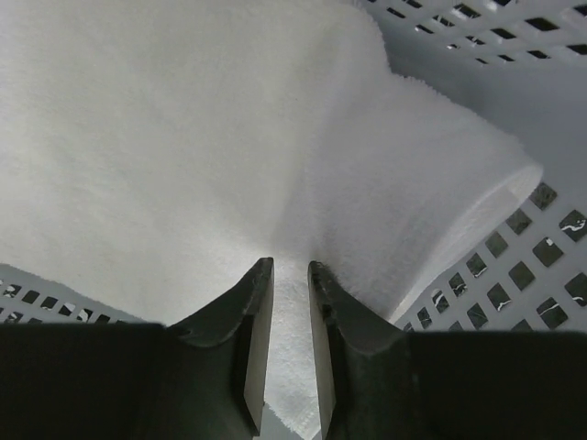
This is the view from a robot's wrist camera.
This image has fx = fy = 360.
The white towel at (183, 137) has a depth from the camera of fourteen centimetres.
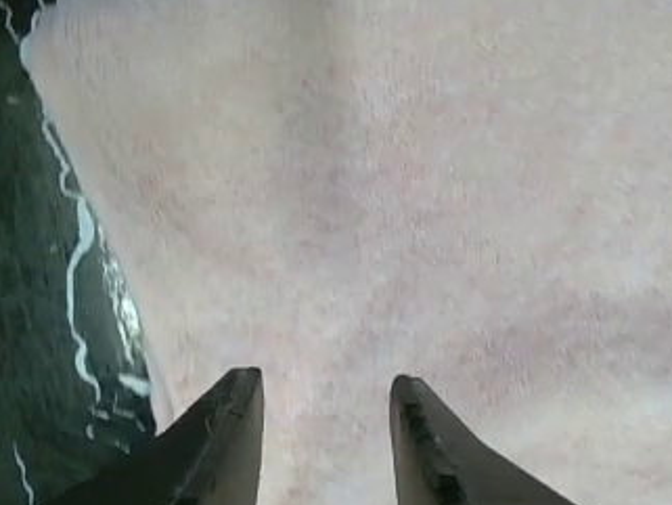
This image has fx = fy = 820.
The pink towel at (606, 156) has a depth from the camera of twenty-one centimetres.
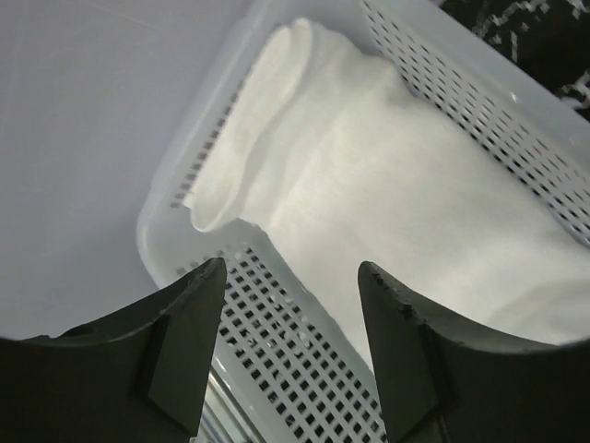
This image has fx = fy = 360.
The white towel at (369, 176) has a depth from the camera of twenty-six centimetres.
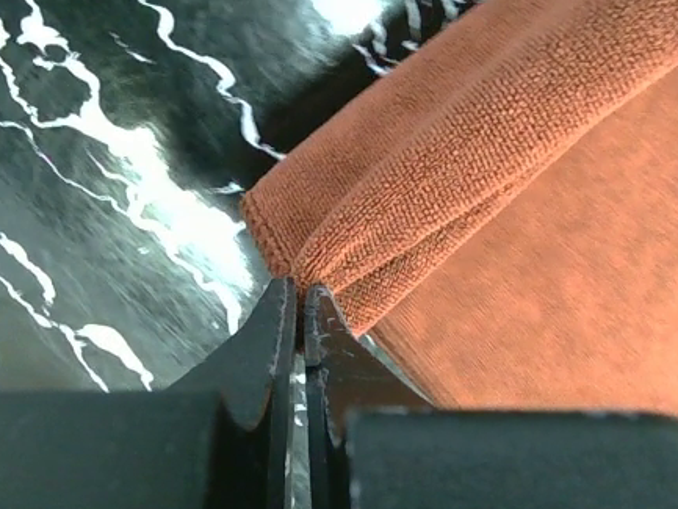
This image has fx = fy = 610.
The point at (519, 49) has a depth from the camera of fifteen centimetres.
